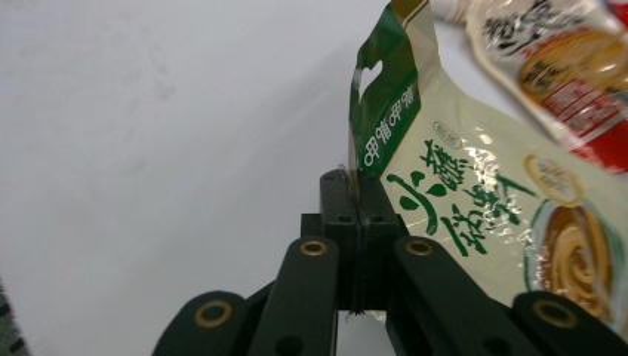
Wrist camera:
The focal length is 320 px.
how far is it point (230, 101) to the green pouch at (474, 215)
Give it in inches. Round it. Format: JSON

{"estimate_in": 6}

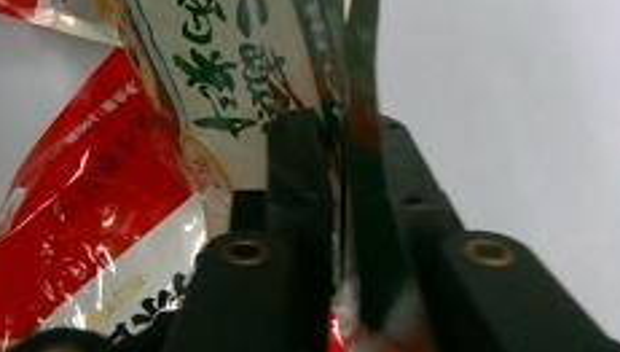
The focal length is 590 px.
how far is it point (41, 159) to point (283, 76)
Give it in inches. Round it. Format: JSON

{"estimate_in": 6}

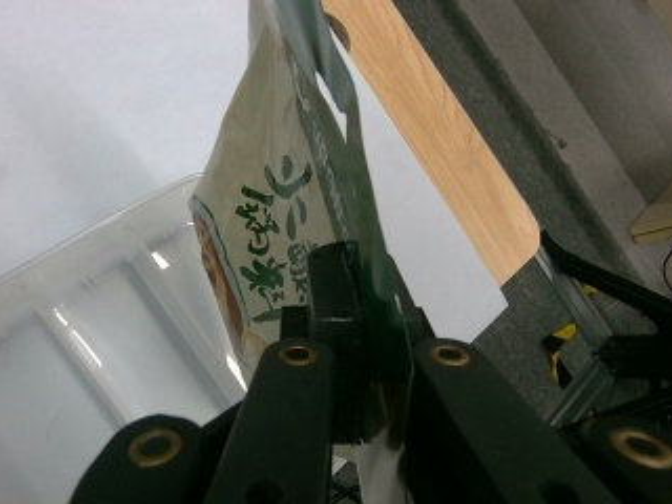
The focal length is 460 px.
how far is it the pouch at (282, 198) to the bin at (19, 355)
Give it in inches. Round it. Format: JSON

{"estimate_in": 7}

